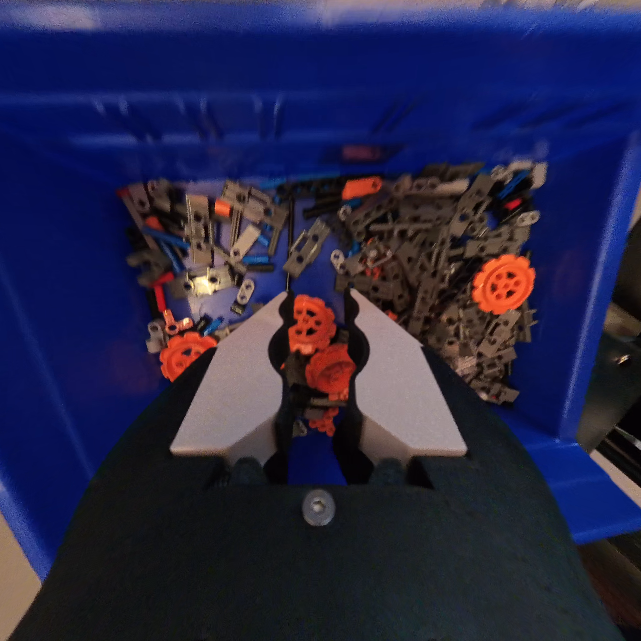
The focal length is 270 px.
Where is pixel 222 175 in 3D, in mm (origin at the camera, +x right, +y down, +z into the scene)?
(-52, -78, 144)

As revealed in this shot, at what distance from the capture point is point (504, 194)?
0.174m

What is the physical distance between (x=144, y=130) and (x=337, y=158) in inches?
3.27

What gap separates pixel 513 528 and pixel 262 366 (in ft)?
0.226

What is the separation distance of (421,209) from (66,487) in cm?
21.4

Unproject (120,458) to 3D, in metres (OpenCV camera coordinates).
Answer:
(-0.045, 0.031, 0.061)

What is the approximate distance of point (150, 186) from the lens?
0.473 feet

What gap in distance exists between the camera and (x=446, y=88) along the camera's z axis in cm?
8.9

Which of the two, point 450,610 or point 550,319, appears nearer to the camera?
point 450,610

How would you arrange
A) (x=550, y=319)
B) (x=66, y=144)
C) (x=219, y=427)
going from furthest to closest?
(x=550, y=319) → (x=66, y=144) → (x=219, y=427)

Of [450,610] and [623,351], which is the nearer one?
[450,610]

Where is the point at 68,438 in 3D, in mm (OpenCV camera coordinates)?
(-99, 46, 105)

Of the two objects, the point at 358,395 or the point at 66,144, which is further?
the point at 66,144

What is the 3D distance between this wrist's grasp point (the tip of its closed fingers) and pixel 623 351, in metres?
0.255

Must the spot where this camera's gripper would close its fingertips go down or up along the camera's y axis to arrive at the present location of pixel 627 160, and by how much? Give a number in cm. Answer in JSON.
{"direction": "up", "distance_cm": 6.7}

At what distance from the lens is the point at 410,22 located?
6.4 cm

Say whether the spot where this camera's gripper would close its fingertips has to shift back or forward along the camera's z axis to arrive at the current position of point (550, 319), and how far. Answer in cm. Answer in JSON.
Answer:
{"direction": "forward", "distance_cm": 3.4}

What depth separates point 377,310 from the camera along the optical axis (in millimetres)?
113

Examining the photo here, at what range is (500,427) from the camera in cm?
6.7

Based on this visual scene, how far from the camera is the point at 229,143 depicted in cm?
10.9

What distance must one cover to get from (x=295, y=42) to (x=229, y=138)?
4.9 cm

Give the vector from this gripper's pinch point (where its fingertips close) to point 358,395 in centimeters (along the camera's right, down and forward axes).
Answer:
(1.1, 3.7, -7.6)

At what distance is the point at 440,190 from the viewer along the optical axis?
0.162 metres

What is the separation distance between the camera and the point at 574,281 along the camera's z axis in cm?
16.9

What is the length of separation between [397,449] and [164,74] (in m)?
0.112

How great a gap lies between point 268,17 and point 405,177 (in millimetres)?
118

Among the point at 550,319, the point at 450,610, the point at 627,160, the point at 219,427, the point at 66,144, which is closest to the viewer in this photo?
the point at 450,610
